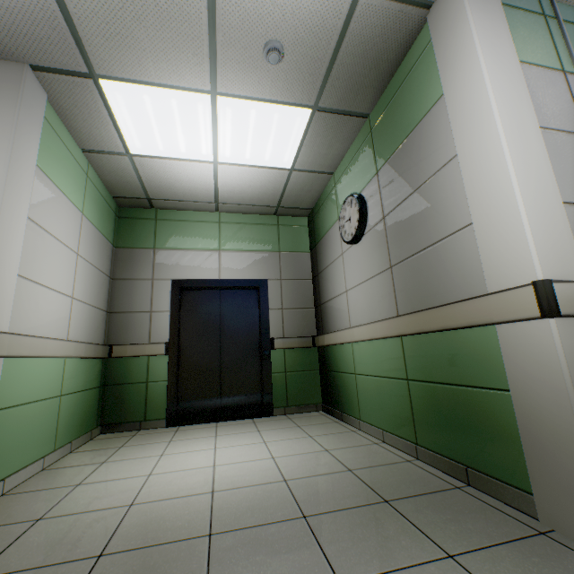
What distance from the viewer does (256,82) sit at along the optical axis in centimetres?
261

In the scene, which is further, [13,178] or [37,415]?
[37,415]

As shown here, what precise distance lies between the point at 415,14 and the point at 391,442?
3.51 m

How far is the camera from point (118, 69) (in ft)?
7.95

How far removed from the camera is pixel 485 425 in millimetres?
1722

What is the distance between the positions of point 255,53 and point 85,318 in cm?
330

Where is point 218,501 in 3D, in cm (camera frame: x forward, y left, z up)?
(180, 43, -135)

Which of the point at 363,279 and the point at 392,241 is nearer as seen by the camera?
the point at 392,241

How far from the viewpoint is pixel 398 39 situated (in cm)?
231

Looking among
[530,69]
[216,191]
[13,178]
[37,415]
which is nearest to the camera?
[530,69]

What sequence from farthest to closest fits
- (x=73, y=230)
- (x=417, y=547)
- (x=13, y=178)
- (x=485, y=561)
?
(x=73, y=230), (x=13, y=178), (x=417, y=547), (x=485, y=561)

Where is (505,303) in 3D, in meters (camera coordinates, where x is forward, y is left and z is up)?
(1.55, -1.18, -0.09)

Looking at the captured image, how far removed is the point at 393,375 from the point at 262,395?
2342 millimetres

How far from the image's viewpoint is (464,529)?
139 centimetres

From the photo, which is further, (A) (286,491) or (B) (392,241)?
(B) (392,241)

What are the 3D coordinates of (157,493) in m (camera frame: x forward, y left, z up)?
(1.96, 0.88, -1.41)

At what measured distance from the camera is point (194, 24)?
213 centimetres

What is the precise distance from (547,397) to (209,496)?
2.01 metres

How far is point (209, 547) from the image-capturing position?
1364mm

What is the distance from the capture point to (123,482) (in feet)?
7.11

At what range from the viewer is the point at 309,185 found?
4238 millimetres

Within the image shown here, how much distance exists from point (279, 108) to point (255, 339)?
3.18 metres

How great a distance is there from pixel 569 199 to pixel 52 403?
4296 millimetres
